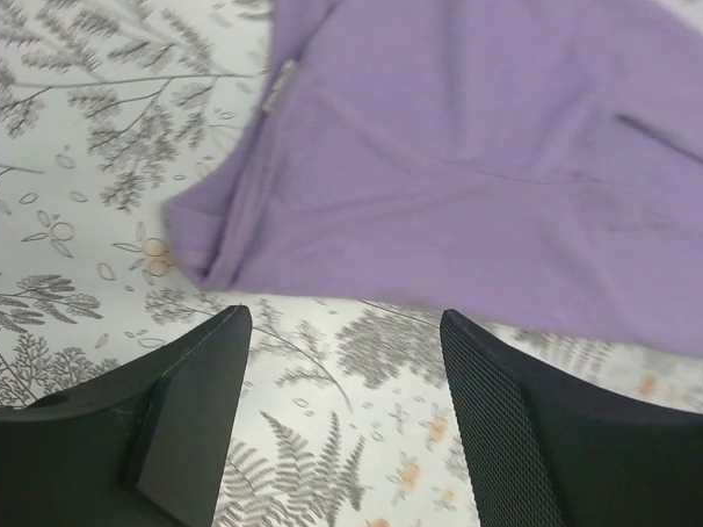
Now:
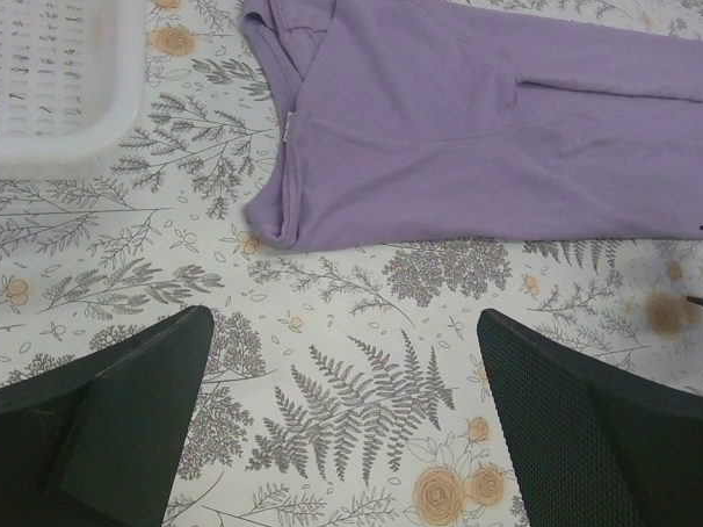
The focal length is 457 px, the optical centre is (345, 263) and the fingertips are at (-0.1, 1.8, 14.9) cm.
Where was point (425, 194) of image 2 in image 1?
[433, 246]
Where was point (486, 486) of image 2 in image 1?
out of view
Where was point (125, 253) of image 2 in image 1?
out of view
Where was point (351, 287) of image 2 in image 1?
[289, 349]
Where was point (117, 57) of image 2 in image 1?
out of view
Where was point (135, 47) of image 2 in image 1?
out of view
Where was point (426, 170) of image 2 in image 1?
[449, 209]
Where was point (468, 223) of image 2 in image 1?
[468, 296]
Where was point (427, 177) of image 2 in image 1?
[446, 220]
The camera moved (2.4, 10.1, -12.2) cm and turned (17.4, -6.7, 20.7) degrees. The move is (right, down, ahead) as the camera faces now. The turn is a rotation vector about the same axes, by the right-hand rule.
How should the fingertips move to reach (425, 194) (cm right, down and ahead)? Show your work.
Match in image 1: (433, 246)
Lens distortion: small
Without the rotation = (433, 246) rotated by (-17.4, 6.7, -20.7) degrees = (505, 344)
Shift in y = 344 - 194 = 150 px
Pixels from centre = 344 - 263 = 81 px
Depth = (focal length · move down - pixels from centre · move ahead) / shift = (457 · 10.1 - 81 · (-12.2)) / 150 = (4615.7 - (-988.2)) / 150 = 5603.9 / 150 = 37.4 cm
Right of the camera = (x - centre x) · depth / focal length = (425 - 345) · 37.4 / 457 = 6.5 cm
Down from the camera = (y - centre y) · depth / focal length = (194 - 263) · 37.4 / 457 = -5.6 cm
From the fingertips = (right, down, depth) - fingertips = (6.5, -5.6, 37.4) - (-0.1, 1.8, 14.9) = (6.6, -7.4, 22.5) cm
Between the fingers? no
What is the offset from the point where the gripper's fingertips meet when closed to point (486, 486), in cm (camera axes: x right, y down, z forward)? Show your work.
Match in image 1: out of view, so can't triangulate
Estimated depth ≈ 33.3 cm
Right of the camera ≈ 10.4 cm
Down from the camera ≈ 16.5 cm
From the fingertips = (right, down, depth) - fingertips = (10.4, 16.5, 33.3) - (-0.1, 1.8, 14.9) = (10.5, 14.7, 18.4) cm
Between the fingers? no
